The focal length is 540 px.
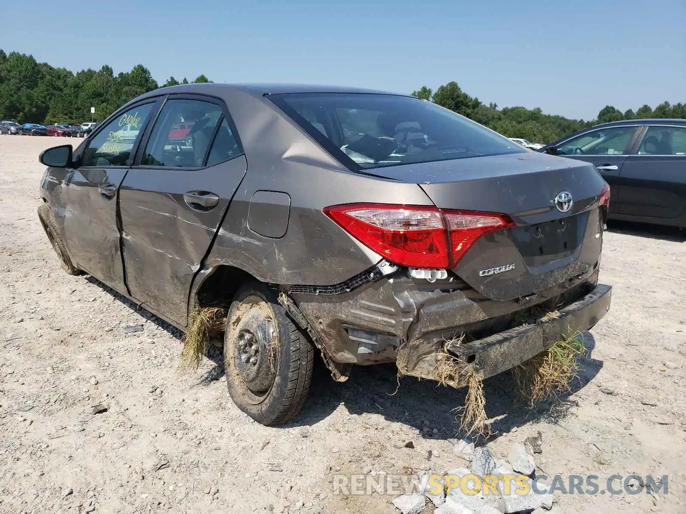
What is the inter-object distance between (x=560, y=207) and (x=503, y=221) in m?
0.45

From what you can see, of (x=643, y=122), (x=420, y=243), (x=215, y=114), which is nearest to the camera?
(x=420, y=243)

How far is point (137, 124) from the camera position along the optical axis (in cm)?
381

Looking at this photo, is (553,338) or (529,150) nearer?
(553,338)

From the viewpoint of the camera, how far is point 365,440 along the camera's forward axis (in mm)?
2799

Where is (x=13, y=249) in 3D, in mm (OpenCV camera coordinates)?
(-3835, -92, 6227)

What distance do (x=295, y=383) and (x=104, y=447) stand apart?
102cm

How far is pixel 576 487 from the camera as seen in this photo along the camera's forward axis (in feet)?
8.07

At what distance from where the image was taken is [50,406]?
3.08 m

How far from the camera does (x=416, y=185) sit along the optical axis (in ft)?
7.14

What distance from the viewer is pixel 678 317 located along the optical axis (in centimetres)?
449

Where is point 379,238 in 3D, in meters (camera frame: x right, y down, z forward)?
(0.15, -0.08, 2.18)

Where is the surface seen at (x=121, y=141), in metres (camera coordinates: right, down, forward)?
(-1.63, -0.85, 3.94)

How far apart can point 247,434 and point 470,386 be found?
1.24 metres

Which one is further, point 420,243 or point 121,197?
point 121,197

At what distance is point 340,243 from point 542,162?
1245mm

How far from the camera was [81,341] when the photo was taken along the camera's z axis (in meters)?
3.93

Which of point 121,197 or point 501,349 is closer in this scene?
point 501,349

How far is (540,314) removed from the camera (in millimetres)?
2674

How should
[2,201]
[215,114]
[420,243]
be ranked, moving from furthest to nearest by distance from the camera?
[2,201], [215,114], [420,243]

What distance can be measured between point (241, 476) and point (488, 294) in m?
1.43

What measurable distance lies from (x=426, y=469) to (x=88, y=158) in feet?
11.4

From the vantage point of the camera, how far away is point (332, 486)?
2467 millimetres
